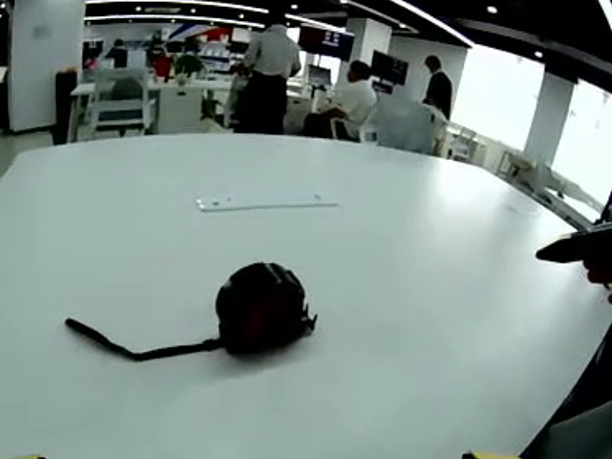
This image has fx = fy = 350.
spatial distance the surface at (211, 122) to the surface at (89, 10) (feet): 14.8
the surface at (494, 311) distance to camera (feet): 1.7
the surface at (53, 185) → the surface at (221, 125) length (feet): 10.4
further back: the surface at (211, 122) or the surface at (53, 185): surface at (211, 122)
